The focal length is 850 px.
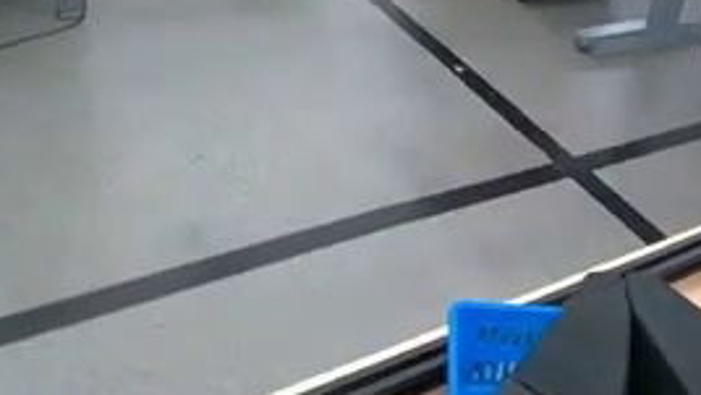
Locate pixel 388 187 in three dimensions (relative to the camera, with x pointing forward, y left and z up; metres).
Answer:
(2.127, -0.101, 0.027)

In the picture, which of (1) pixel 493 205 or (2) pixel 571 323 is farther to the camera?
(1) pixel 493 205

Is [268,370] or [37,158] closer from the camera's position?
[268,370]

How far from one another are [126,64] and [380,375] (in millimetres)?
2161

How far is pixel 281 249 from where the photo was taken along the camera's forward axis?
6.305 ft

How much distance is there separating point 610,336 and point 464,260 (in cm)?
185.5

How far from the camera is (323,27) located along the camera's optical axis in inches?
109.75

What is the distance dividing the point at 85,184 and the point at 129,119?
0.278 m

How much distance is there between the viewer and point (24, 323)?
5.703 feet

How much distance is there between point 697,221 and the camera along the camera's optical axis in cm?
207.5

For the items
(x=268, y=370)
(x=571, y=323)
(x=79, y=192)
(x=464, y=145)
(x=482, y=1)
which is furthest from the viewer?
(x=482, y=1)

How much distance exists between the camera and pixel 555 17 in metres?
3.020

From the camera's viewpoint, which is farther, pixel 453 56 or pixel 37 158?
pixel 453 56

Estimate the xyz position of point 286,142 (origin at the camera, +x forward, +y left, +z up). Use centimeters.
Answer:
(225.2, 15.0, 14.2)

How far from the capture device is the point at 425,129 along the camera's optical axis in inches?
92.56

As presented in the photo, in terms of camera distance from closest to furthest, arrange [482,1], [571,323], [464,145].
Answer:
[571,323] → [464,145] → [482,1]

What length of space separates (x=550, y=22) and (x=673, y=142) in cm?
80.0

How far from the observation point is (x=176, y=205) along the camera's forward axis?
80.16 inches

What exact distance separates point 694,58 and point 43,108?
204.2cm

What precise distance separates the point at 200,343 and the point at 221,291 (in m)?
0.142

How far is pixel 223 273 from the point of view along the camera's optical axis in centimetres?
185.4

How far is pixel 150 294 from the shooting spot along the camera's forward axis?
5.909ft

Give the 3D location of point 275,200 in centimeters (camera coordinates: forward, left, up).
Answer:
(206.8, 16.1, -0.5)
